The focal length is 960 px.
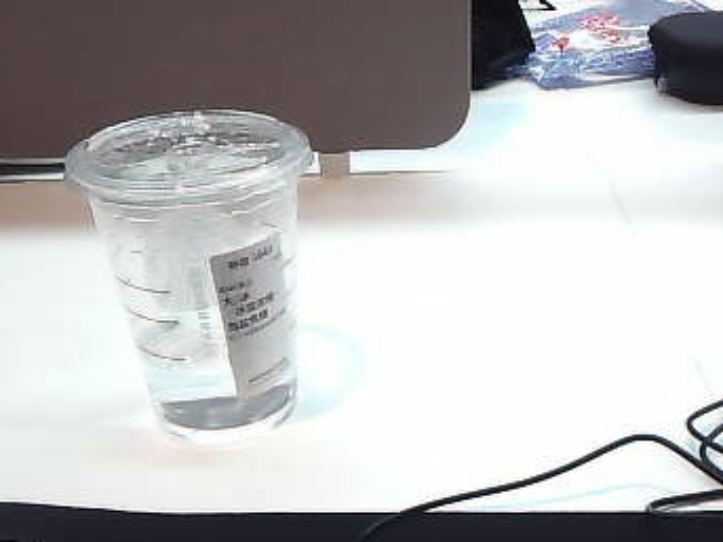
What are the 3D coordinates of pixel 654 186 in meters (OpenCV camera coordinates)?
(0.206, -0.059, 0.674)

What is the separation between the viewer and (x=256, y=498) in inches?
14.61

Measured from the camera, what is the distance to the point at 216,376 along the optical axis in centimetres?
39.3

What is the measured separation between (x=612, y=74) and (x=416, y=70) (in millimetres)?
347

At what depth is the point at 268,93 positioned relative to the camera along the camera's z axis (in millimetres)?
690

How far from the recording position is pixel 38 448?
414mm

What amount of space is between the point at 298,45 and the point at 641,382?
14.06 inches

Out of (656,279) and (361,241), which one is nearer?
(656,279)

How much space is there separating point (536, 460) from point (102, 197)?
197 millimetres

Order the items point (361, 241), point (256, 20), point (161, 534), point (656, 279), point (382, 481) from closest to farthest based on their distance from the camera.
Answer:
point (161, 534), point (382, 481), point (656, 279), point (361, 241), point (256, 20)

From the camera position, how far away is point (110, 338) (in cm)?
50.5

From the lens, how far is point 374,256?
1.927ft

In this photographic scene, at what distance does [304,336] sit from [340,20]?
262mm

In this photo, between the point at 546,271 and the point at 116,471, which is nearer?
the point at 116,471

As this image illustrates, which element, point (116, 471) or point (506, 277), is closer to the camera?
point (116, 471)

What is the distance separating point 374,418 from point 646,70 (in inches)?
25.71

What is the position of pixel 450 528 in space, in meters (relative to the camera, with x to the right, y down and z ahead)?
(0.032, 0.092, 0.338)

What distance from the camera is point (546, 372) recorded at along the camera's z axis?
44.8 cm

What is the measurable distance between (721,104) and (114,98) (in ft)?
1.680

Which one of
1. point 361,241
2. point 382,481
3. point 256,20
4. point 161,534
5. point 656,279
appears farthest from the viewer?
point 256,20

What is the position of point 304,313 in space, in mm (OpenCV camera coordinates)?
(-31, 23, 519)

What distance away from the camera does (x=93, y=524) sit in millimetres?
352

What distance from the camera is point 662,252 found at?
568 mm
